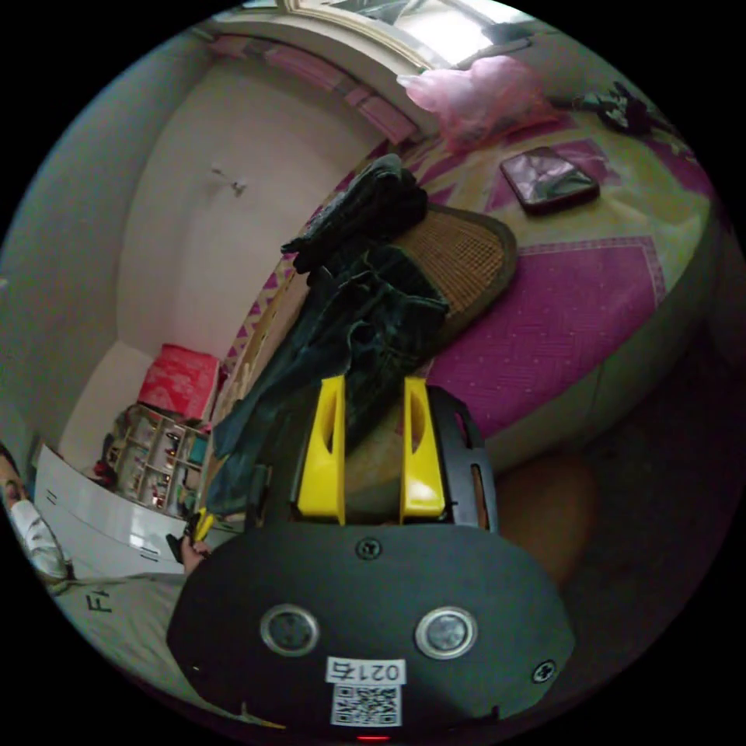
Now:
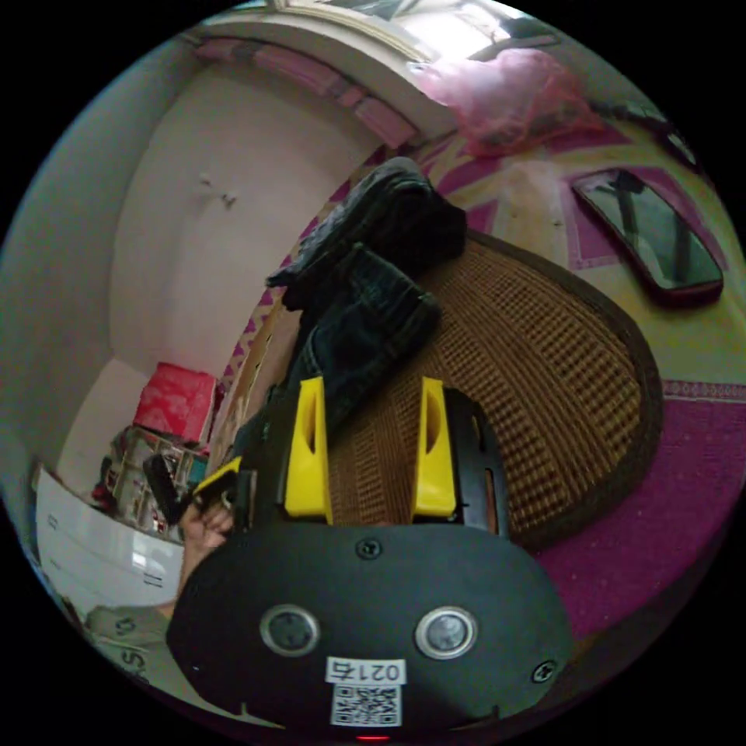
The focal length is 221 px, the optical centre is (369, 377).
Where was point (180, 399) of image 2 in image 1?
[184, 379]
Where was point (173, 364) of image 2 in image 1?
[178, 346]
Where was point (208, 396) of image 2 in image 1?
[212, 377]
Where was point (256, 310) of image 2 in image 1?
[261, 293]
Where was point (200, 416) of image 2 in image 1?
[204, 395]
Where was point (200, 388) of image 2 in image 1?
[204, 369]
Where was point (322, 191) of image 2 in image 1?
[326, 181]
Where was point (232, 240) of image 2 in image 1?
[240, 226]
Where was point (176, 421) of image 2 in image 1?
[179, 400]
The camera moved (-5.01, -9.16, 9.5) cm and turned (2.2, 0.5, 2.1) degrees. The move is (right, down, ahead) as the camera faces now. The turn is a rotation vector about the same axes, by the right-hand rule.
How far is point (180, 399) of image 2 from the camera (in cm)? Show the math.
Match in image 1: (184, 379)
Lens distortion: too large to triangulate
Estimated depth ≈ 264.9 cm
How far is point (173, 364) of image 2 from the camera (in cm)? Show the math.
Match in image 1: (178, 346)
Lens distortion: too large to triangulate
Estimated depth ≈ 274.4 cm
